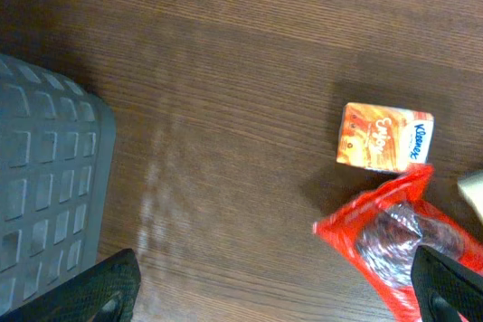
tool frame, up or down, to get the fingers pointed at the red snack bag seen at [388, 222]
To aim directly at the red snack bag seen at [388, 222], the end effector must shift, in its own frame, down.

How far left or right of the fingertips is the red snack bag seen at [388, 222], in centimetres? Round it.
I'd say 9 centimeters to the right.

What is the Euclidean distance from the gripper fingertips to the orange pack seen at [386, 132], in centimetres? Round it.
The fingertips are 19 centimeters from the orange pack seen at [386, 132].

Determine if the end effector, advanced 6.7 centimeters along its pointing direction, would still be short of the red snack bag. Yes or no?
yes

